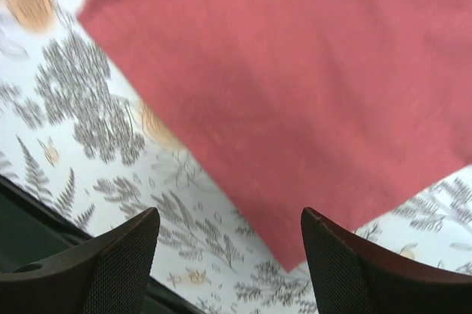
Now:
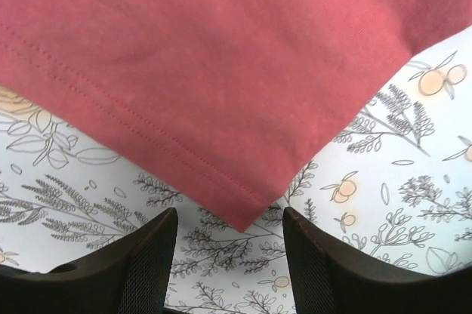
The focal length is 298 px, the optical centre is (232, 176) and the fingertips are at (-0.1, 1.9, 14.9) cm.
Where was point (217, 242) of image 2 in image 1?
[282, 277]
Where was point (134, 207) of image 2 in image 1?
[225, 231]
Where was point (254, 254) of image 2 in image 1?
[310, 297]
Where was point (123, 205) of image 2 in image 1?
[217, 227]
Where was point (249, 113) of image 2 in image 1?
[320, 179]
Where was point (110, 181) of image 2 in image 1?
[213, 206]
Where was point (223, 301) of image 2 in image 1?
out of view
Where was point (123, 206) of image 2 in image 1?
[216, 228]
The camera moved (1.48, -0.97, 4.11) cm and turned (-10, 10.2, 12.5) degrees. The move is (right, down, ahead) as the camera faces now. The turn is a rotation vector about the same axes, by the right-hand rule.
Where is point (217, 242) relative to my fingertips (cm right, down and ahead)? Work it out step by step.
Same point in image 1: (282, 277)
Lens distortion: small
With the camera's turn undone = (282, 277) rotated by (10, -10.2, -12.5) degrees = (242, 214)
Disparity in y = 214 - 242 = -28 px
Pixels from centre = 214 - 176 = 38 px
Depth = (focal length · move down - pixels from centre · move ahead) / disparity = (298 · (-0.97) - 38 · 4.11) / (-28) = (-289.06 - 156.18) / (-28) = -445.24 / (-28) = 15.9 cm
Right of the camera = (x - centre x) · depth / focal length = (217 - 232) · 15.9 / 298 = -0.8 cm
Down from the camera = (y - centre y) · depth / focal length = (242 - 176) · 15.9 / 298 = 3.5 cm
From the fingertips = (right, down, depth) - fingertips = (-0.8, 3.5, 15.9) - (-0.1, 1.9, 14.9) = (-0.7, 1.6, 1.0) cm
Between the fingers? no
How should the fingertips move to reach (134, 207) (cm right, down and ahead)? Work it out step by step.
Same point in image 1: (225, 231)
Lens distortion: small
With the camera's turn undone = (225, 231) rotated by (10, -10.2, -12.5) degrees = (179, 185)
Disparity in x = 179 - 134 = 45 px
Pixels from centre = 179 - 232 = -53 px
Depth = (focal length · move right - pixels from centre · move ahead) / disparity = (298 · 1.48 - (-53) · 4.11) / 45 = (441.04 - (-217.83)) / 45 = 658.87 / 45 = 14.6 cm
Right of the camera = (x - centre x) · depth / focal length = (134 - 232) · 14.6 / 298 = -4.8 cm
Down from the camera = (y - centre y) · depth / focal length = (207 - 176) · 14.6 / 298 = 1.5 cm
From the fingertips = (right, down, depth) - fingertips = (-4.8, 1.5, 14.6) - (-0.1, 1.9, 14.9) = (-4.7, -0.4, -0.3) cm
Between the fingers? maybe
